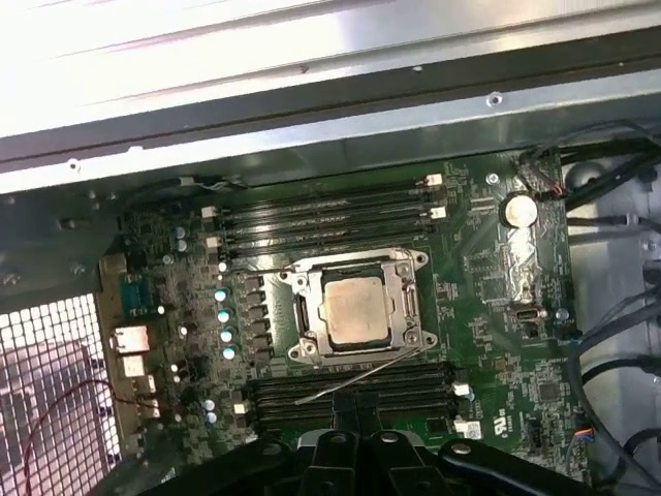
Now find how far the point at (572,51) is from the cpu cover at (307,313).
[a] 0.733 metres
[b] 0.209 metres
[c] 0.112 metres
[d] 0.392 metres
b
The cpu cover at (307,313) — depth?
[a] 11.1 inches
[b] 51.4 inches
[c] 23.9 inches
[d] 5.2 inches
a
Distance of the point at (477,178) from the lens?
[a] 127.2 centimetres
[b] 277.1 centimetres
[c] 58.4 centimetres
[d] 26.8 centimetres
d
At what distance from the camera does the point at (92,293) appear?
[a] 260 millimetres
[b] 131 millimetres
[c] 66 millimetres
a
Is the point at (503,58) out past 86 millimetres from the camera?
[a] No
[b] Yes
b
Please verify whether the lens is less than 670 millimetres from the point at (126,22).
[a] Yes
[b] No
a
